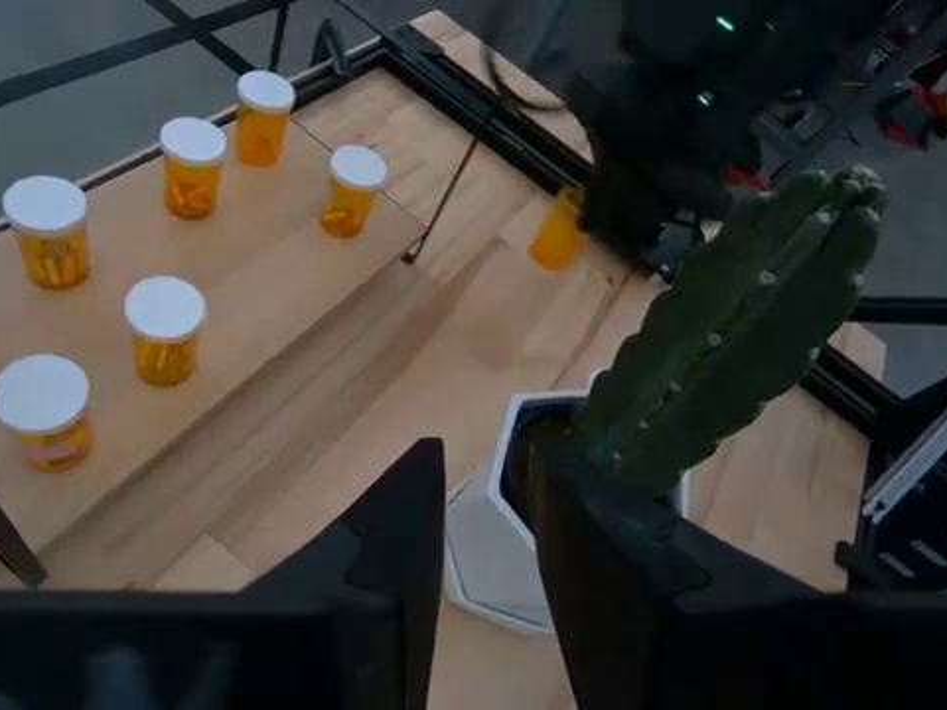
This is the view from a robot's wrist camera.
How far is the fingertip position from the cactus at (758, 302) (cm)?

Around 17.9 cm to the cactus at (758, 302).

